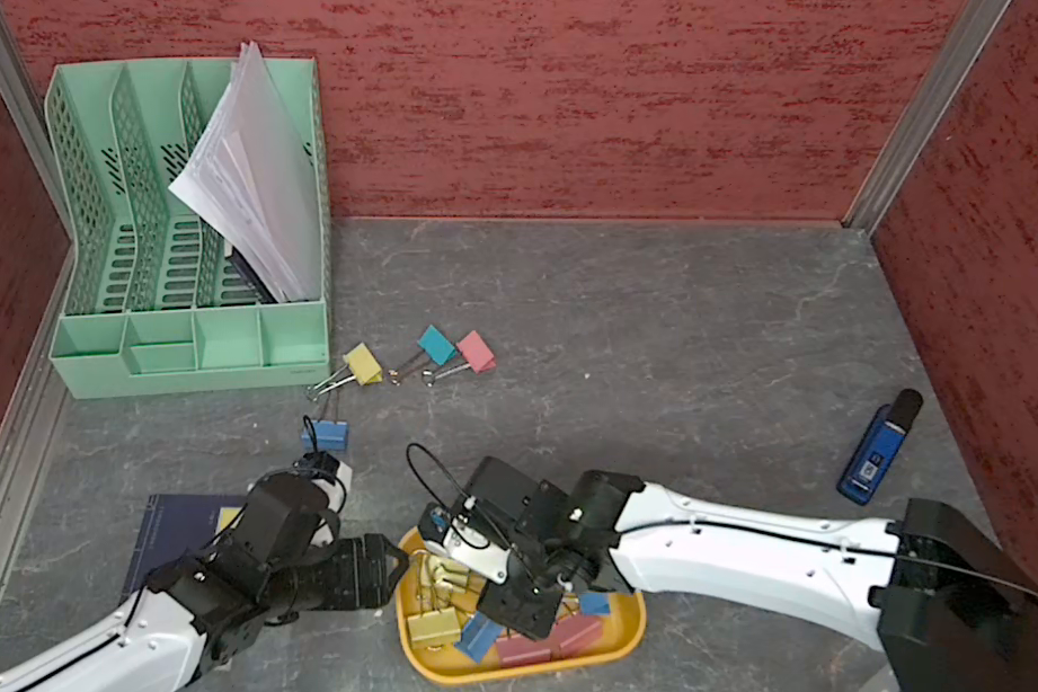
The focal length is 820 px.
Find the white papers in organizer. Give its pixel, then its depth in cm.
(251, 171), 95.8 cm
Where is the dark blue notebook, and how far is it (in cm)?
(175, 524), 92.9 cm
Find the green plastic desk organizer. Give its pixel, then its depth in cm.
(157, 299), 113.1 cm
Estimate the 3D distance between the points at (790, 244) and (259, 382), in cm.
79.7
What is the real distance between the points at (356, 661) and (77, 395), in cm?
48.9
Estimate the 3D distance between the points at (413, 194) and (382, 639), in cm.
64.2
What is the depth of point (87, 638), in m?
0.542
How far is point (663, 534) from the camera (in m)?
0.559
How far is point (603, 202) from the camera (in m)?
1.242
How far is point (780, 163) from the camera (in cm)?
118.9
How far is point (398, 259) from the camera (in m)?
1.193
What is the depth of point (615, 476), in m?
0.622
